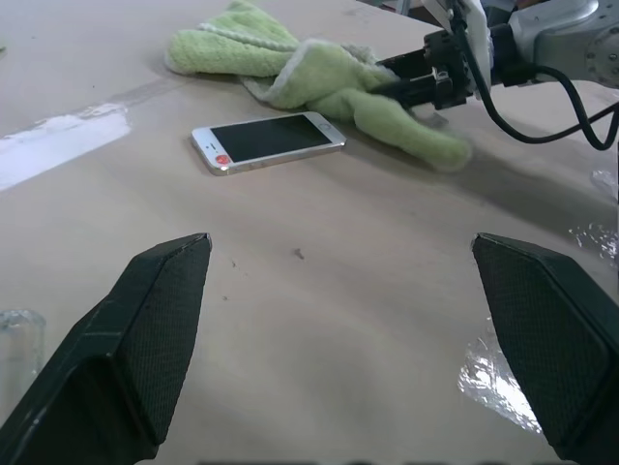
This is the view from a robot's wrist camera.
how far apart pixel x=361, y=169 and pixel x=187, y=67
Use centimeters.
Roughly 18.6 centimeters
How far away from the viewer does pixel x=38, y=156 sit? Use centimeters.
Roughly 23.4 centimeters
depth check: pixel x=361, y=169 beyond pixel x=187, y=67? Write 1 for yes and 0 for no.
0
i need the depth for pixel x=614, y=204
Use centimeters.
Roughly 30.6 centimeters
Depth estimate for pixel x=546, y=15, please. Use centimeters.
Roughly 28.4 centimeters
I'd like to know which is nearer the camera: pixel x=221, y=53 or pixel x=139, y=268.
Pixel x=139, y=268
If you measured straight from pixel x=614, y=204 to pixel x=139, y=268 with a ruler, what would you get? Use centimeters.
Roughly 36.6 centimeters
